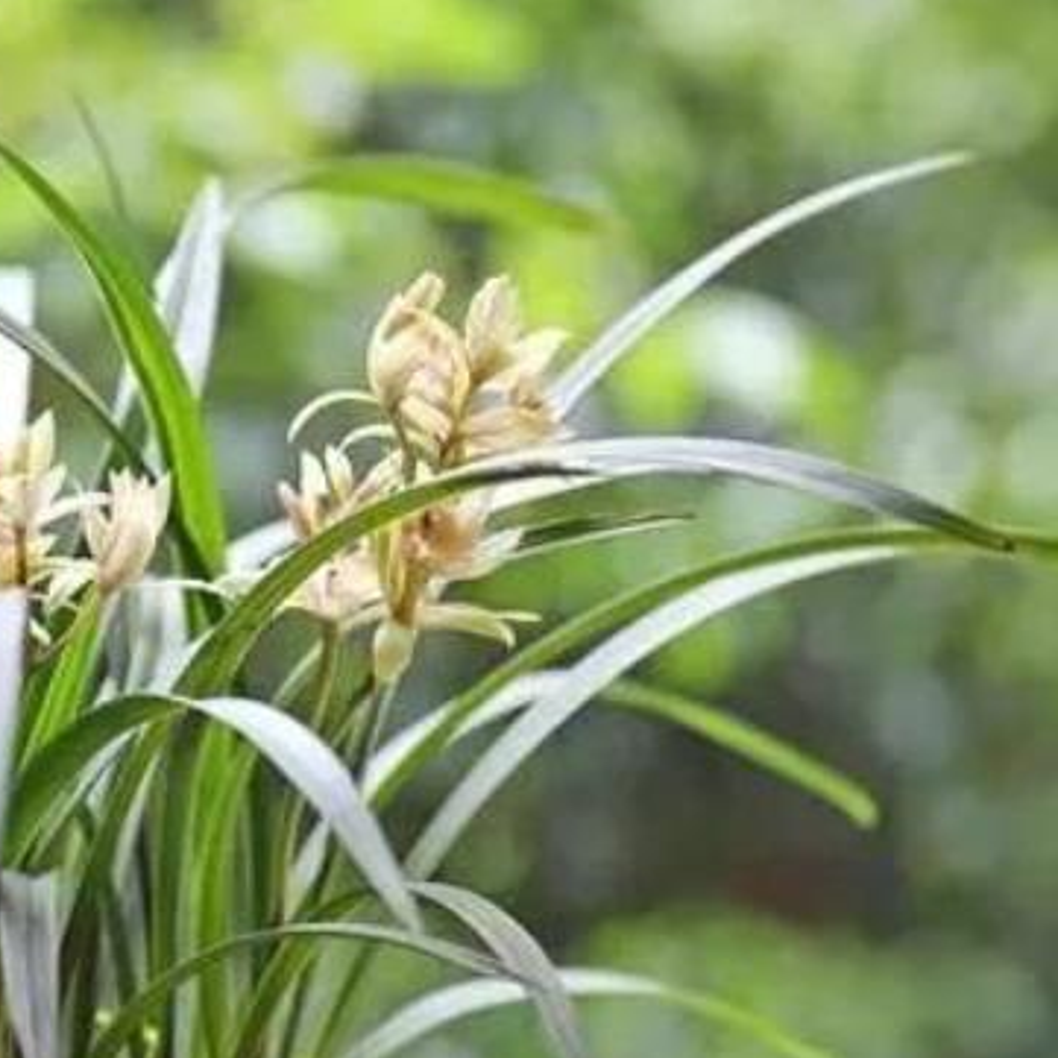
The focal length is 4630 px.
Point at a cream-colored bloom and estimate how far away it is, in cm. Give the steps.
Pixel: (461, 373)
Edge pixels: (376, 326), (558, 432)
Apparent span = sqrt((558 - 376)^2 + (432 - 326)^2) = 211 px
Actual span: about 4.3 cm
Distance = focal length * actual span / apparent span = 4630 * 4.3 / 211 = 94.4 cm
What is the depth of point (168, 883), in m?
1.005
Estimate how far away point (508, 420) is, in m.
0.937
